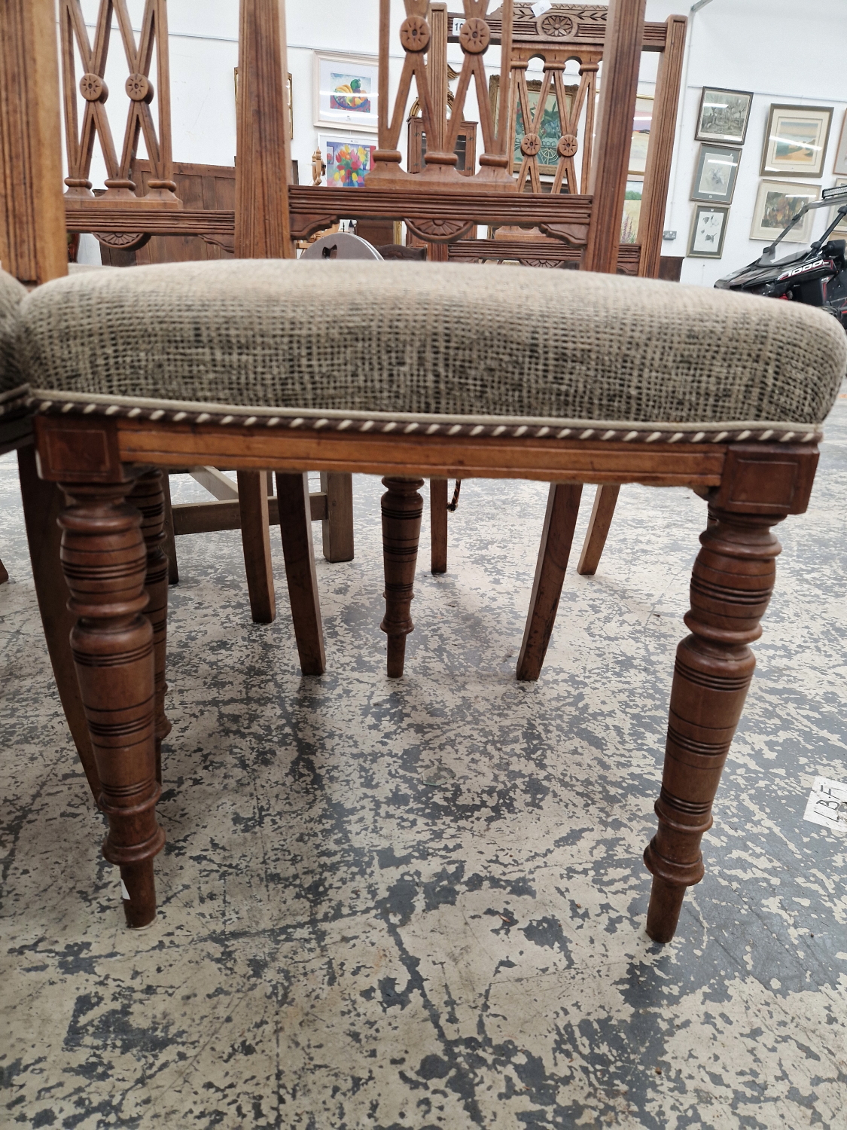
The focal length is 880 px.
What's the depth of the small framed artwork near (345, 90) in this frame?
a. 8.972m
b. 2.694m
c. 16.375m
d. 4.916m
d

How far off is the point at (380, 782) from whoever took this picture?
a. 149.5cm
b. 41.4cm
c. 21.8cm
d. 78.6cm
a

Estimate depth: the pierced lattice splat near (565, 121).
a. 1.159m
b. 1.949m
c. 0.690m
b

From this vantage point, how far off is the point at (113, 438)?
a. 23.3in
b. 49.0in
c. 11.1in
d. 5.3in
b

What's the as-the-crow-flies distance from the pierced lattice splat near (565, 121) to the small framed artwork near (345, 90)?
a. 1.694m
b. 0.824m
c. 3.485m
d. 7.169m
c

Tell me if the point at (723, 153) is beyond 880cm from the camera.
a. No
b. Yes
a

